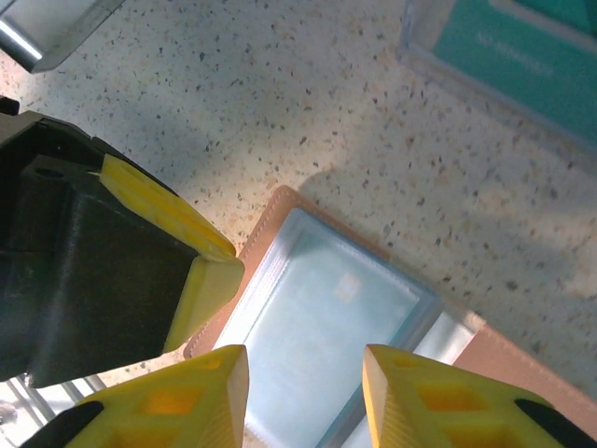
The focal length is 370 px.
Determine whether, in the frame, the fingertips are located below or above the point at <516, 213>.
The fingertips appear below the point at <516, 213> in the frame.

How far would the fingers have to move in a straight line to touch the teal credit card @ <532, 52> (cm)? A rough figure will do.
That's about 12 centimeters.

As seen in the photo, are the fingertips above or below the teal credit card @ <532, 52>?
The fingertips appear below the teal credit card @ <532, 52> in the photo.

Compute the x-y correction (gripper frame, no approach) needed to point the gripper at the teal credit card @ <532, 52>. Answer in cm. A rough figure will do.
It's 7 centimeters to the right and 7 centimeters up in the gripper's frame.

